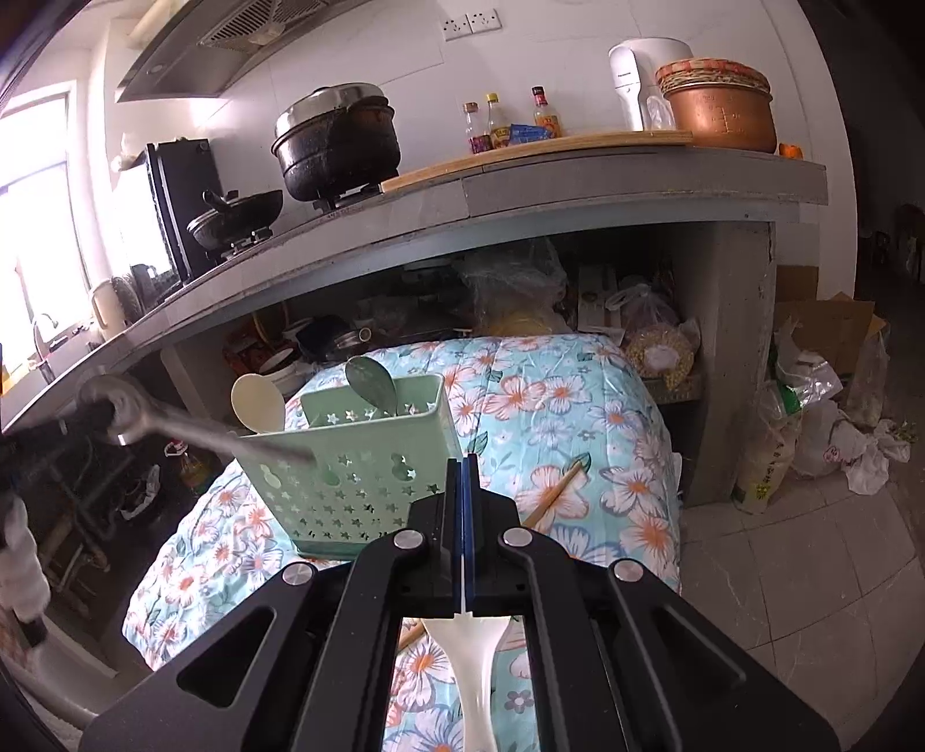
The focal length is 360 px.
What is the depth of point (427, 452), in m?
0.23
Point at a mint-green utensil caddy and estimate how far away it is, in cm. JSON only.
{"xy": [377, 463], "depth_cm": 23.5}
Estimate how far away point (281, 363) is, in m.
0.92
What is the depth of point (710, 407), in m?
0.57
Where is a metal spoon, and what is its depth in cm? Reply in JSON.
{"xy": [367, 377], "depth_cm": 26.8}
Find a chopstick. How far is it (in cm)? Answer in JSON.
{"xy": [560, 486], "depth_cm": 29.2}
